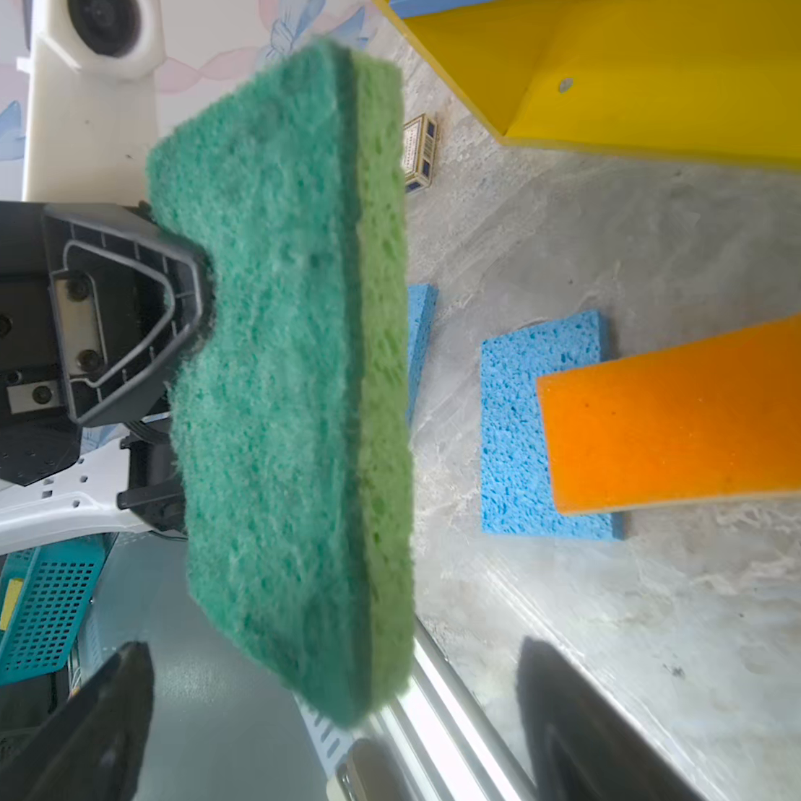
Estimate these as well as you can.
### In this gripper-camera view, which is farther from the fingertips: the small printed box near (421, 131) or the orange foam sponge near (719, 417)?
The small printed box

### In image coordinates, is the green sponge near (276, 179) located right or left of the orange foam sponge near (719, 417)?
Left

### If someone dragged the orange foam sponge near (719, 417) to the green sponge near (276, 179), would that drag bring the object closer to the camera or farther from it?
Closer

